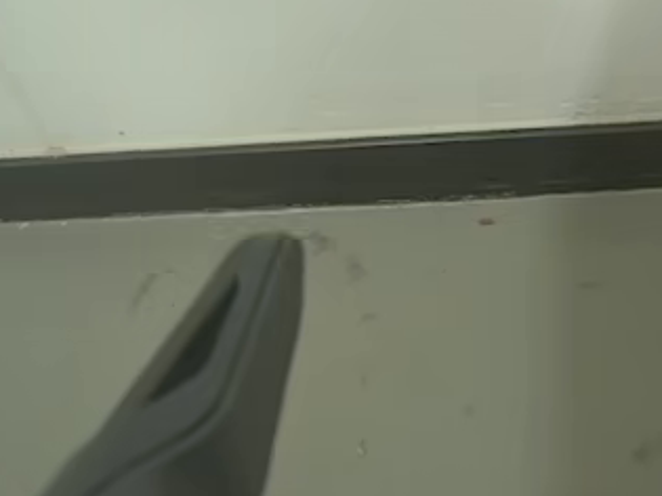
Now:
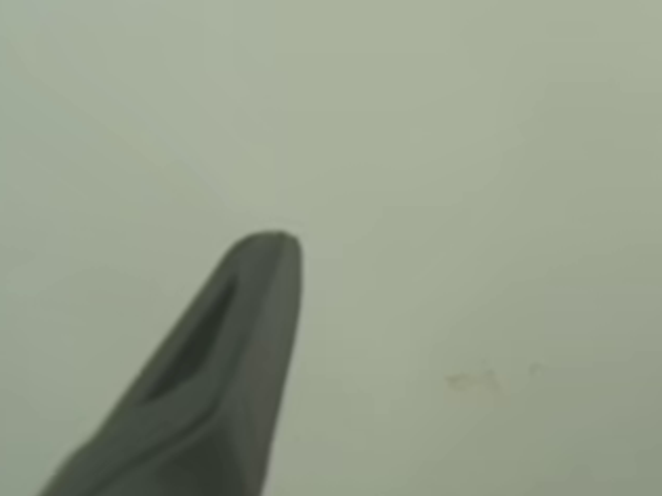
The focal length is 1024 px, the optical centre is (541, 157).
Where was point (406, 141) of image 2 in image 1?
out of view
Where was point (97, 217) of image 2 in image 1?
out of view
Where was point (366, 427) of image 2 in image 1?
out of view
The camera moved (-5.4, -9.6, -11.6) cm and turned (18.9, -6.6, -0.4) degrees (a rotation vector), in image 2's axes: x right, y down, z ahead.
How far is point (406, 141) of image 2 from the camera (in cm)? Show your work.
In image 1: out of view, so can't triangulate
Depth ≈ 54.1 cm
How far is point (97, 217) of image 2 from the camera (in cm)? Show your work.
In image 1: out of view, so can't triangulate
Depth ≈ 59.5 cm
